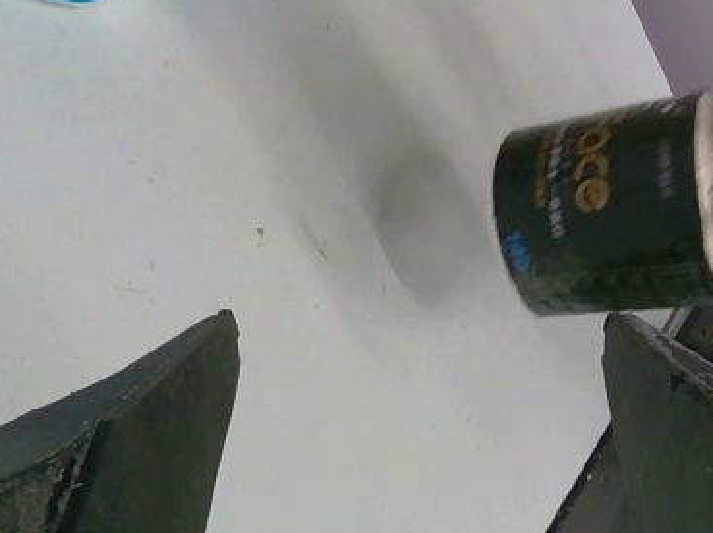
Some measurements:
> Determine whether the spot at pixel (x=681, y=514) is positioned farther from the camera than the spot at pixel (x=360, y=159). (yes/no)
no
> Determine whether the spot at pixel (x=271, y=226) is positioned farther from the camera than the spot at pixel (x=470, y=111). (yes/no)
no
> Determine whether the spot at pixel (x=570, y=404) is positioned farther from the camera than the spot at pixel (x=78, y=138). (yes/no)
yes
